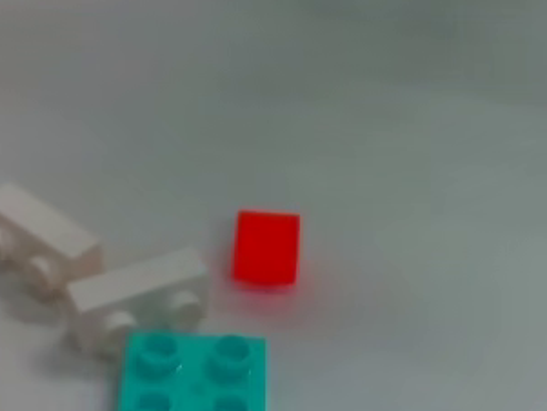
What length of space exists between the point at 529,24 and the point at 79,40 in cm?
14.8

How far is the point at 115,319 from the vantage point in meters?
0.248

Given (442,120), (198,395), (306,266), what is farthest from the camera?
(442,120)

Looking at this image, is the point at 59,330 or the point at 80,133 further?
the point at 80,133

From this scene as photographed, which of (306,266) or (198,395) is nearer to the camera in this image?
(198,395)

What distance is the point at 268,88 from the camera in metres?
0.333

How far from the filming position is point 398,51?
0.351 m

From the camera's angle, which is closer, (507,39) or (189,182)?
(189,182)

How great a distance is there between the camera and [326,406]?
247 millimetres

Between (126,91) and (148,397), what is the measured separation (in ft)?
0.400

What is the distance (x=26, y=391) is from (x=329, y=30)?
0.547 feet

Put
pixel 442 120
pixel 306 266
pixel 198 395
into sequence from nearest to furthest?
pixel 198 395 < pixel 306 266 < pixel 442 120

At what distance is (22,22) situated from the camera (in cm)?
35.1

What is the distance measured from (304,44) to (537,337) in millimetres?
131

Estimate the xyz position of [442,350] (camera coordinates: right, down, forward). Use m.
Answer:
(0.040, 0.034, 0.261)

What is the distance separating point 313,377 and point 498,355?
4.5 cm

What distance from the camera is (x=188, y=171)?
303mm

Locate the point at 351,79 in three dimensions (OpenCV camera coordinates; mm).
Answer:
(24, -39, 339)

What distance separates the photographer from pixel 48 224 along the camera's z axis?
26.5 centimetres

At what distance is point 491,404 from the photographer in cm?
25.0

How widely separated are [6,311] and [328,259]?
8.0cm

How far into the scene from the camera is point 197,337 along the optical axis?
0.813ft

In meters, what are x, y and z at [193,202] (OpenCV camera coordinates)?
(-0.021, -0.001, 0.294)
